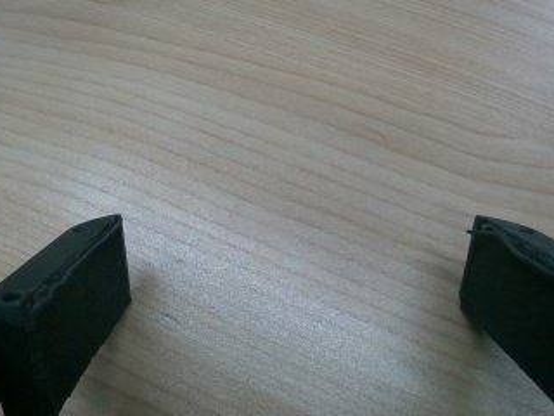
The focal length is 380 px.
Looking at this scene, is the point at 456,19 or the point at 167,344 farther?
the point at 456,19

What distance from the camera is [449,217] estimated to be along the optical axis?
0.362 feet

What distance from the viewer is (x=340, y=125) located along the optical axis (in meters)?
0.125

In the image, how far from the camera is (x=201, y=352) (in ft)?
0.299

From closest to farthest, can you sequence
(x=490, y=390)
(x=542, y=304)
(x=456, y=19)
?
(x=542, y=304) < (x=490, y=390) < (x=456, y=19)

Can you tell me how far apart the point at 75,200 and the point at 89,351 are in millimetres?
55

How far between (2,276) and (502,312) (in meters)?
0.120

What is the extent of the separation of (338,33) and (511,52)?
0.211 feet

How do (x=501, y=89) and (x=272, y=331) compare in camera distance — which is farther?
(x=501, y=89)

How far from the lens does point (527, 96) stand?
133 millimetres

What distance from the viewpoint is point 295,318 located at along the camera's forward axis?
0.314 feet

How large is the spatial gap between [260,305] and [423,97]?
9.0cm

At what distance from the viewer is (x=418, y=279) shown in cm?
10.1

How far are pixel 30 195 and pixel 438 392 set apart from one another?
12.3cm

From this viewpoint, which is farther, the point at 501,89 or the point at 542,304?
the point at 501,89

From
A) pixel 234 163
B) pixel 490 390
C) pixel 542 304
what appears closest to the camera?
pixel 542 304

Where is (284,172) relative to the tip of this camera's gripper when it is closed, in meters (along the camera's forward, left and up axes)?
(0.003, 0.002, 0.017)

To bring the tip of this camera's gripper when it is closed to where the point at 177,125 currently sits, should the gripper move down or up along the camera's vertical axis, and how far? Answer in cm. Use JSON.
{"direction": "up", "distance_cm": 3.4}

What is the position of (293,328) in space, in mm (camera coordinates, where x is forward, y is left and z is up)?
(95, -4, -30)

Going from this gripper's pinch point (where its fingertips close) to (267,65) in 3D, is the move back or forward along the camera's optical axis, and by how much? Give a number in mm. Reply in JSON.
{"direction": "forward", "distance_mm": 24}

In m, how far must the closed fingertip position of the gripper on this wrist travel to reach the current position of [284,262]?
0.013

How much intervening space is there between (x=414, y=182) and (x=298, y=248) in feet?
0.136

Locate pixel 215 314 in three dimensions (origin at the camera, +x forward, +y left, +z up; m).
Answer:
(0.095, 0.016, -0.027)

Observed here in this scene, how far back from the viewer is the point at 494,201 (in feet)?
0.371

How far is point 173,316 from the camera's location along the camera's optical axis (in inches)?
3.73

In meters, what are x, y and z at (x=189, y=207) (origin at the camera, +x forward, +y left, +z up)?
(0.109, 0.026, 0.000)

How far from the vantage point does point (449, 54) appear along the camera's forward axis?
0.463 ft
